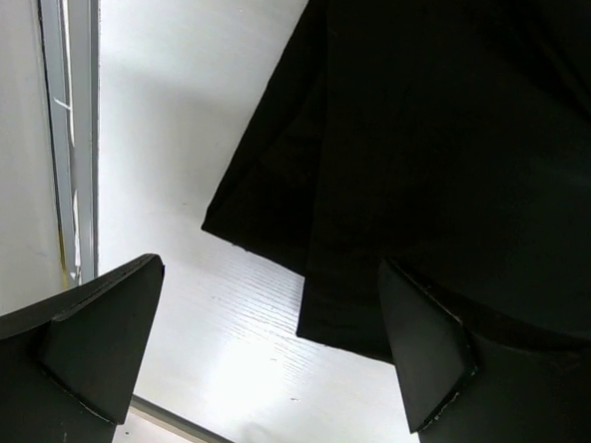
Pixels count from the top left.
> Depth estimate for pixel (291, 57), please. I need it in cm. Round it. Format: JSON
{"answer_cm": 13}
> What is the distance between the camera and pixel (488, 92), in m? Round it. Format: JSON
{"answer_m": 0.10}
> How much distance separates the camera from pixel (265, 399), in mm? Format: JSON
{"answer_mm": 293}
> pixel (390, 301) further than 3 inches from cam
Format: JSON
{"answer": true}
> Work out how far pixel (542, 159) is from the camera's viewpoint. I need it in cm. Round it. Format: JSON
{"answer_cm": 11}
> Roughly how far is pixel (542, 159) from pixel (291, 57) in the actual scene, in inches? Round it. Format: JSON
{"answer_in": 3}
